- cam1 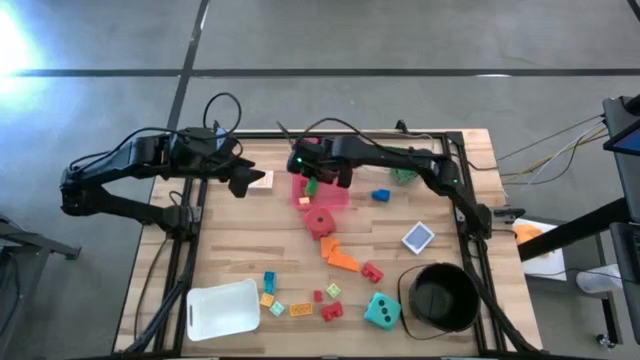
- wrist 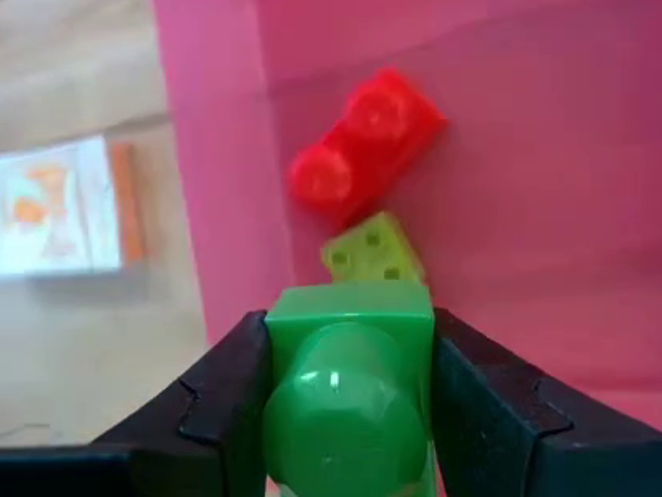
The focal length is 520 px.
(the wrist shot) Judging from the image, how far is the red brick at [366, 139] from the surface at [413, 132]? 0.020 m
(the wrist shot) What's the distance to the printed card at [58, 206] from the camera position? 0.267 m
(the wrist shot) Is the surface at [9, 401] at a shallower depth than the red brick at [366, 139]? Nope
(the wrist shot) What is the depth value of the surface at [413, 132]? 0.200 m
